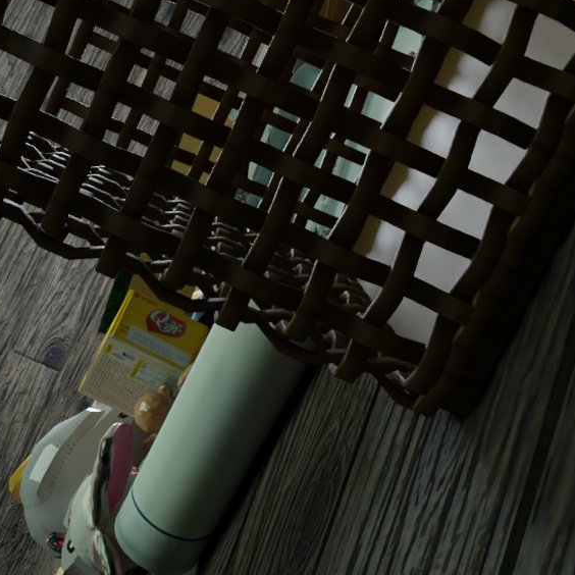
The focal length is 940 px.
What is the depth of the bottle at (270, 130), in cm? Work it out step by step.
Edges: (298, 71), (249, 178)
True size across the line of sight ≈ 12.6 cm
Size in pixels = √((298 - 249)² + (178 - 71)²) = 118 px
Distance = focal length · true size / size in pixels = 940 · 12.6 / 118 = 100.4 cm
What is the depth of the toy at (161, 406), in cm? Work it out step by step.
Edges: (190, 365), (144, 453)
True size across the line of sight ≈ 8.3 cm
Size in pixels = √((190 - 144)² + (453 - 365)²) = 99 px
Distance = focal length · true size / size in pixels = 940 · 8.3 / 99 = 78.8 cm
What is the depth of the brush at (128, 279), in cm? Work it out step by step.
Edges: (211, 100), (104, 332)
True size across the line of sight ≈ 27.2 cm
Size in pixels = √((211 - 104)² + (332 - 100)²) = 255 px
Distance = focal length · true size / size in pixels = 940 · 27.2 / 255 = 100.3 cm
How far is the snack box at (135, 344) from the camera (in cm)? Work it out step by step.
Edges: (170, 305), (115, 409)
True size across the line of sight ≈ 11.0 cm
Size in pixels = √((170 - 115)² + (409 - 305)²) = 118 px
Distance = focal length · true size / size in pixels = 940 · 11.0 / 118 = 87.6 cm
